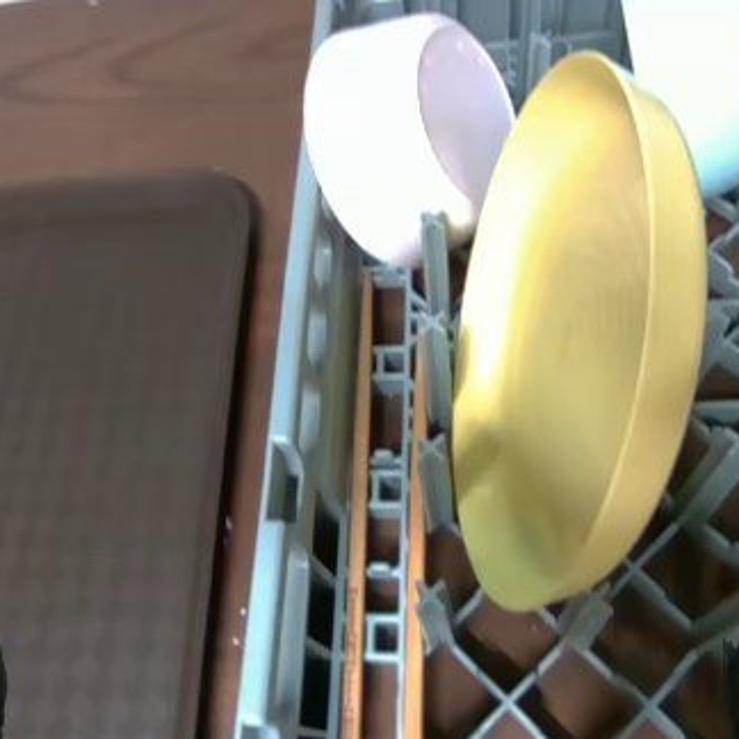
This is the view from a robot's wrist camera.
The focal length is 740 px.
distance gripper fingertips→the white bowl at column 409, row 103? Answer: 0.269 metres
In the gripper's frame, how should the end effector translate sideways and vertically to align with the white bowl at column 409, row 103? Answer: right by 0.021 metres, up by 0.058 metres
